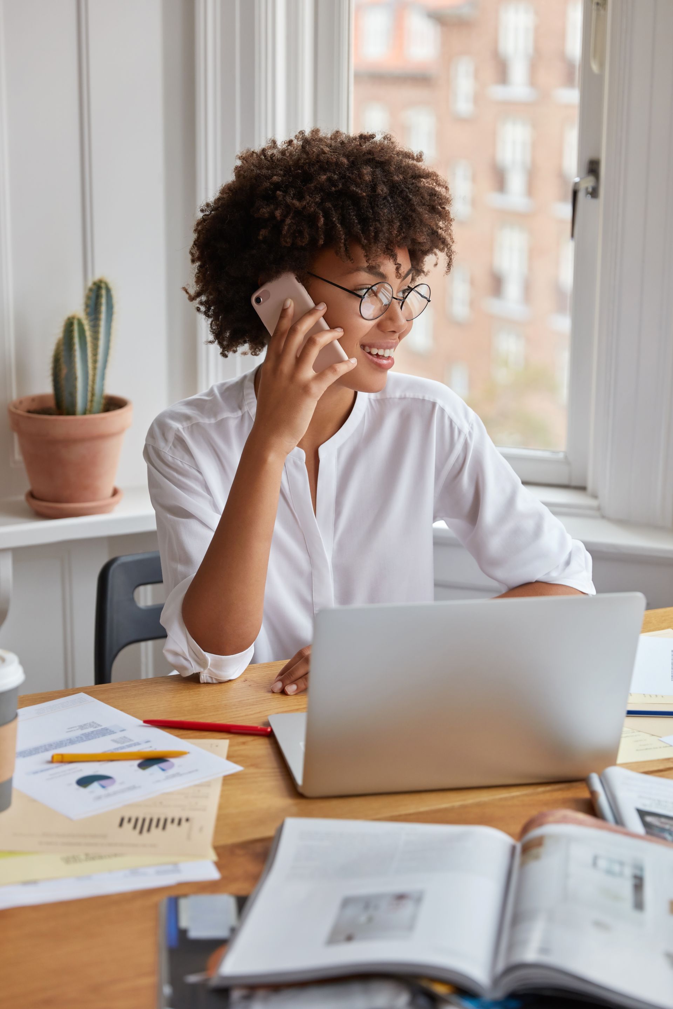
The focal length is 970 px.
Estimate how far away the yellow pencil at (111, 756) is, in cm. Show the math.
Edges: (51, 758), (187, 754)
Physical size across the view ≈ 14.5 cm
Apparent size = √((187 - 51)² + (758 - 754)²) = 136 px
Distance = focal length · physical size / apparent size = 970 · 14.5 / 136 = 103.4 cm
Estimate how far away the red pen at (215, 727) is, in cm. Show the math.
Edges: (143, 722), (272, 731)
Physical size across the view ≈ 15.0 cm
Apparent size = √((272 - 143)² + (731 - 722)²) = 129 px
Distance = focal length · physical size / apparent size = 970 · 15.0 / 129 = 112.8 cm
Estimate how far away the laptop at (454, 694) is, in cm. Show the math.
Edges: (268, 717), (627, 696)
Physical size across the view ≈ 34.4 cm
Apparent size = √((627 - 268)² + (717 - 696)²) = 360 px
Distance = focal length · physical size / apparent size = 970 · 34.4 / 360 = 92.7 cm
